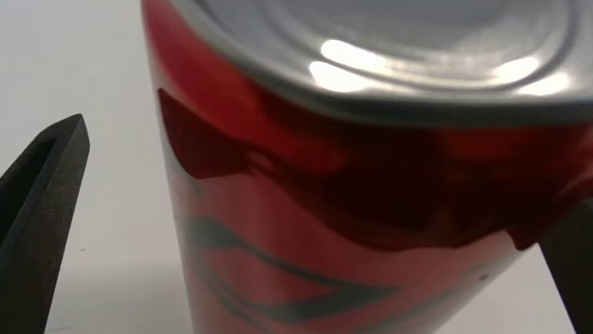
Quick one: pixel (93, 287) or pixel (15, 59), which is farther out from the camera? pixel (15, 59)
Which has the larger depth value, pixel (471, 309) or pixel (587, 280)? pixel (471, 309)
how far apart pixel (137, 258) and pixel (132, 210)
Give it in cm. 2.0
how far is pixel (93, 287) from pixel (587, 280) in real life
Give it in cm. 15.4
distance from camera to pixel (106, 165) in cm? 21.4
How far is pixel (15, 59) located from pixel (106, 165) in cm? 7.3
Along the viewing direction, how far away is pixel (137, 258) in cm? 19.6
I'd like the distance from the camera to pixel (132, 210). Give it in cm. 20.5
